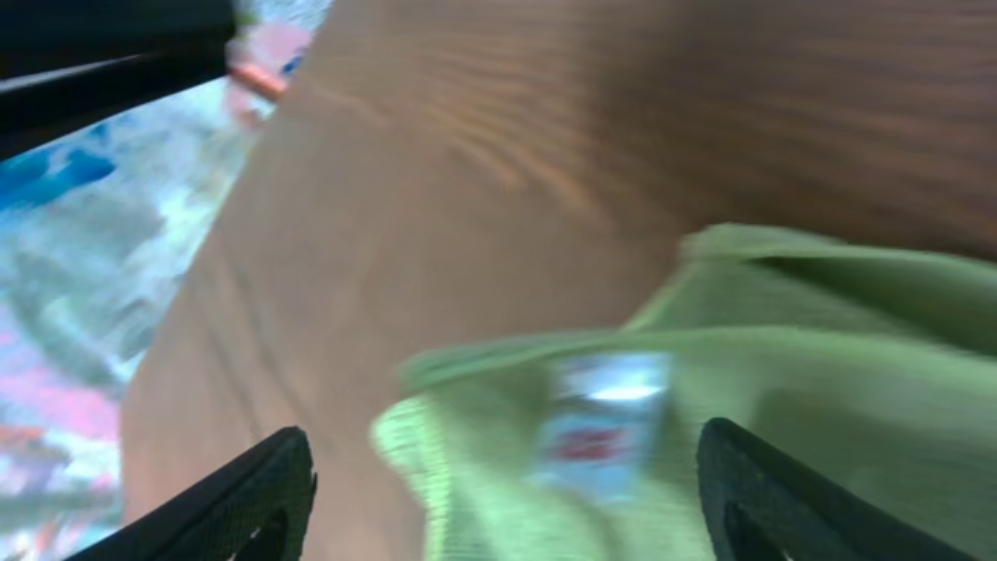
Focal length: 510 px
Looking down the gripper's axis, the fingertips are behind the lime-green cloth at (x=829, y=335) by 4.3 cm.
I need to move sideways to line up with the lime-green cloth, and the move is 8.8 cm to the right.
In the gripper's frame, the lime-green cloth sits relative to its pointing line, up or down, at 0.2 cm up.
